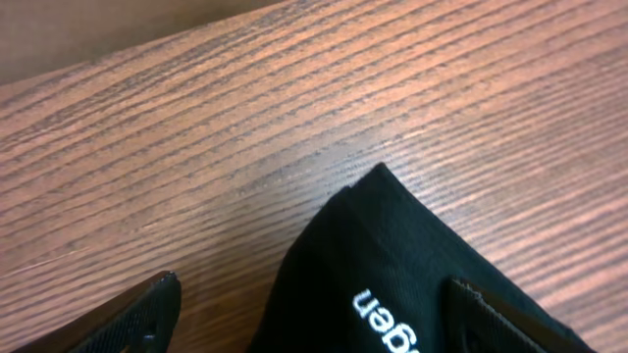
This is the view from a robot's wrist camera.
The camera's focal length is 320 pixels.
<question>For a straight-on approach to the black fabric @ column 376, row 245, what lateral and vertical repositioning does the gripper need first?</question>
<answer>Right 0.019 m, then up 0.011 m.</answer>
